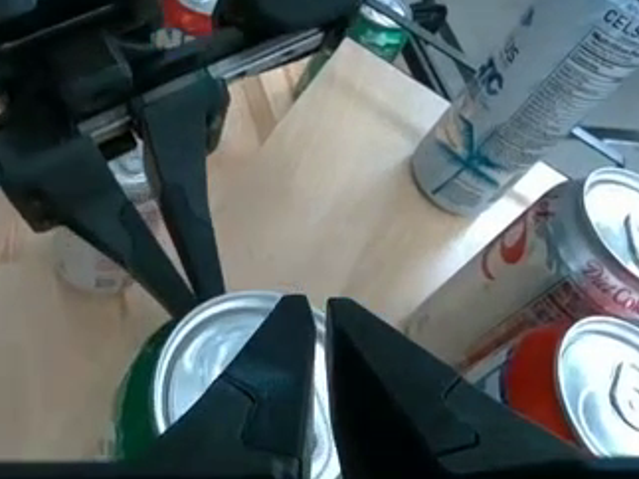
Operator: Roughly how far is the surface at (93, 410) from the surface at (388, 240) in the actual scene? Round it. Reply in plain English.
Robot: The surface at (388, 240) lies at a distance from the surface at (93, 410) of about 21 cm.
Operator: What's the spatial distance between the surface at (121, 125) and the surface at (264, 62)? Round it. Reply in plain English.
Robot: From the surface at (121, 125) to the surface at (264, 62) it is 5 cm.
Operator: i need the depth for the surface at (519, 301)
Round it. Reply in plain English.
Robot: The surface at (519, 301) lies at roughly 25 cm from the camera.
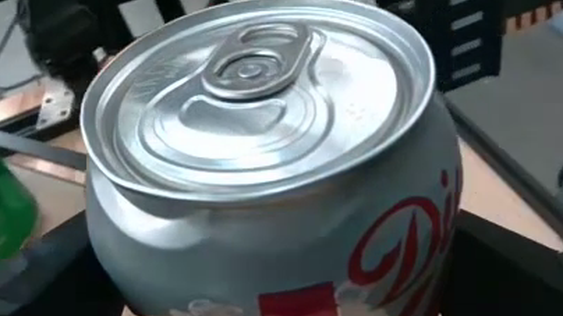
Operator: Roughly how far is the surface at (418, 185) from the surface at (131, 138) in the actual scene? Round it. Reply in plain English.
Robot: The surface at (131, 138) lies at a distance from the surface at (418, 185) of about 4 cm.
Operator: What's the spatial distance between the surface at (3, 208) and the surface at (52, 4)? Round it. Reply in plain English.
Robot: From the surface at (3, 208) to the surface at (52, 4) it is 36 cm.
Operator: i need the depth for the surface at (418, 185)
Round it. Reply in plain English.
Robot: The surface at (418, 185) lies at roughly 6 cm from the camera.
